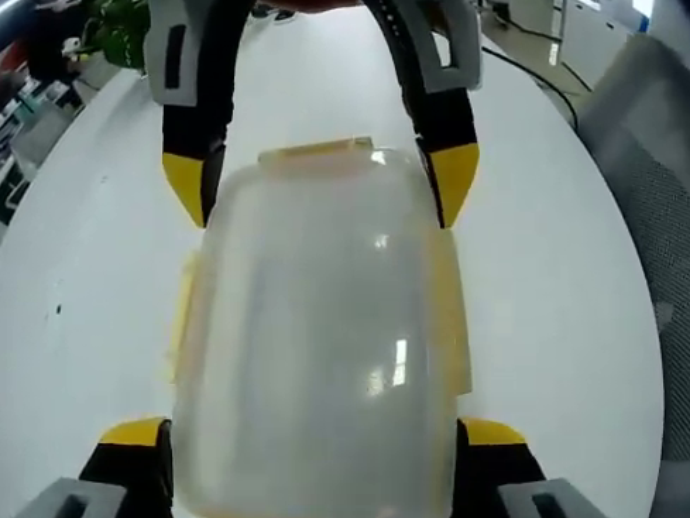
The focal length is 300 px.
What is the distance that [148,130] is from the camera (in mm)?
378

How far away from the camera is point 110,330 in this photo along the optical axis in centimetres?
20.9

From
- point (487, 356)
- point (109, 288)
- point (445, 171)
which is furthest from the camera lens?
point (109, 288)

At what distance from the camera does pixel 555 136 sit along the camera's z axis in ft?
0.701

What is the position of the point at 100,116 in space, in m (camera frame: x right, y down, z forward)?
(-0.673, -0.426, 0.556)

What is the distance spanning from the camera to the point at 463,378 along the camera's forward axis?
14.6cm

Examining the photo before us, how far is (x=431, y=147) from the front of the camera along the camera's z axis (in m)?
0.105

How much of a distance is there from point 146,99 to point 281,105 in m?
0.432

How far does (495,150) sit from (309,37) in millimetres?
391

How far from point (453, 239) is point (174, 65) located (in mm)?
175

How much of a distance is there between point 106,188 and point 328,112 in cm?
34.4

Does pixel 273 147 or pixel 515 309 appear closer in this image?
pixel 515 309

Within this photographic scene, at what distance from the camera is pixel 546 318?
0.150 metres

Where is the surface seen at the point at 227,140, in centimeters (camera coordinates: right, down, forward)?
(-12.6, -13.3, 29.3)

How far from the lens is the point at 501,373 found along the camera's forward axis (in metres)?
0.143

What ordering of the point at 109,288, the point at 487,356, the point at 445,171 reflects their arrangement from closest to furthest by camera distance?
the point at 445,171 < the point at 487,356 < the point at 109,288

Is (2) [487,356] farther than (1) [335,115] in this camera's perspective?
No

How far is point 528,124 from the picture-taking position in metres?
0.225

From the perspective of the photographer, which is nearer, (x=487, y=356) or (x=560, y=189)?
(x=487, y=356)

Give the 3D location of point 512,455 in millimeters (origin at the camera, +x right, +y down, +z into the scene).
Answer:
(55, 60, 68)

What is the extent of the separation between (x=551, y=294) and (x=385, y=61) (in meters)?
0.320

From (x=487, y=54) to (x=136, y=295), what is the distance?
0.498 metres

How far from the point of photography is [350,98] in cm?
28.3
